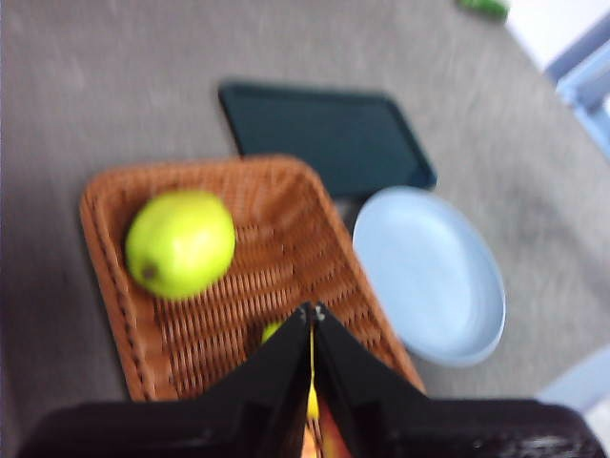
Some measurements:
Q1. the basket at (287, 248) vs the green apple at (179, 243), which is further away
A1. the basket

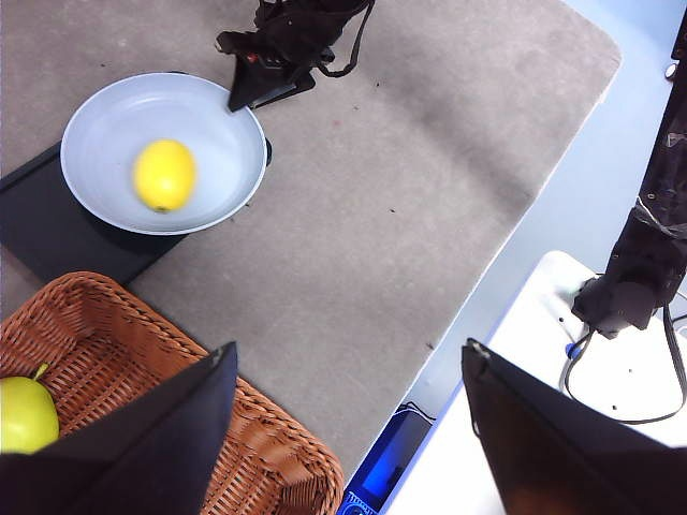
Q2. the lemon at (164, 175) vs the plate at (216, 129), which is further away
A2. the plate

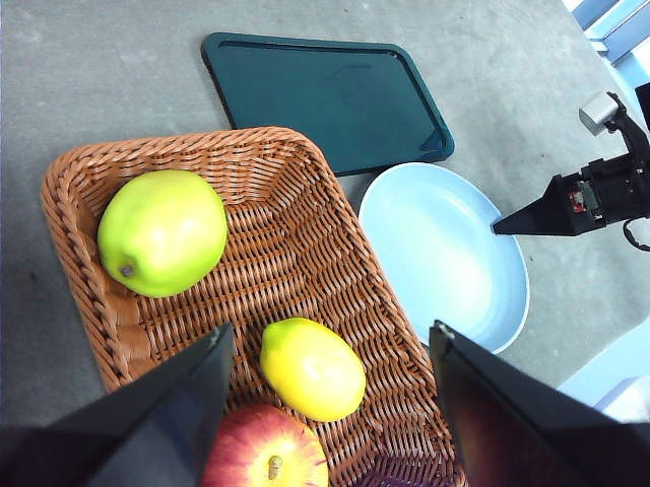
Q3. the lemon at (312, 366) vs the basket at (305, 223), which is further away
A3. the basket

